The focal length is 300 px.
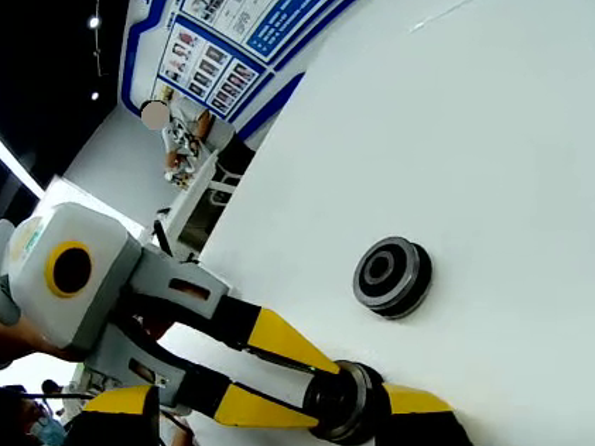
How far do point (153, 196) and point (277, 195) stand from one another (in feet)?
12.576

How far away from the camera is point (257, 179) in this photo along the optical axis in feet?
1.839

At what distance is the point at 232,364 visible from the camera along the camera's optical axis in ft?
0.823

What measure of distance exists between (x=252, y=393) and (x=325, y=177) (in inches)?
9.63

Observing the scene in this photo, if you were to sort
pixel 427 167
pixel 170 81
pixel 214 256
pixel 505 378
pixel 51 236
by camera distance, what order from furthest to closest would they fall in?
pixel 170 81 → pixel 214 256 → pixel 427 167 → pixel 51 236 → pixel 505 378

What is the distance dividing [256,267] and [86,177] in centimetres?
415.6

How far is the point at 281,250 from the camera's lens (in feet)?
1.010

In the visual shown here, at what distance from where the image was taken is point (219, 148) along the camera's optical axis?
221.8cm

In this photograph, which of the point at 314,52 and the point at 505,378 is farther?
the point at 314,52

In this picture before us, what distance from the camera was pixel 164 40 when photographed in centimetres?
248.1

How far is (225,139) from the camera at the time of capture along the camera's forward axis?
2256 millimetres

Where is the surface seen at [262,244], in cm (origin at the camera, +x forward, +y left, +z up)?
(35.7, 4.2, -2.6)

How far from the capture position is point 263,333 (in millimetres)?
136

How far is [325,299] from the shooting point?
8.13 inches

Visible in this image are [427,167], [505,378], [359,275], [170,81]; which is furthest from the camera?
[170,81]

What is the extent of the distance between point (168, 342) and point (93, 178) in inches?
155.44

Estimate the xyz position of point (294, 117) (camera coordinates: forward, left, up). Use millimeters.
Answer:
(616, 3, 226)

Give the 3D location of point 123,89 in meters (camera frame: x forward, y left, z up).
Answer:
(3.354, 2.329, 1.923)

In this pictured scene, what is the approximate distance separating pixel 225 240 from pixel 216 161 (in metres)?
1.777

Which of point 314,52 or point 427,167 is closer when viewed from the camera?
point 427,167

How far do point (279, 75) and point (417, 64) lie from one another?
258.7 cm

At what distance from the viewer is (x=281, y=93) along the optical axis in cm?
276.3
